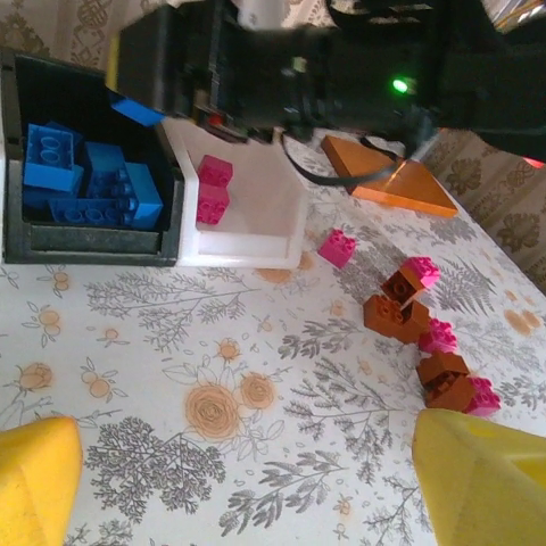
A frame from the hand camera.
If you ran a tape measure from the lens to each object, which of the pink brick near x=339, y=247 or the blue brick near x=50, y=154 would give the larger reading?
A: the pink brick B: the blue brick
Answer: A
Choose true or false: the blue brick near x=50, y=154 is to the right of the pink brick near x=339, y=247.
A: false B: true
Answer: A
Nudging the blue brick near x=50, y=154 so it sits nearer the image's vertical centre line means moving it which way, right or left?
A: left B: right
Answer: B
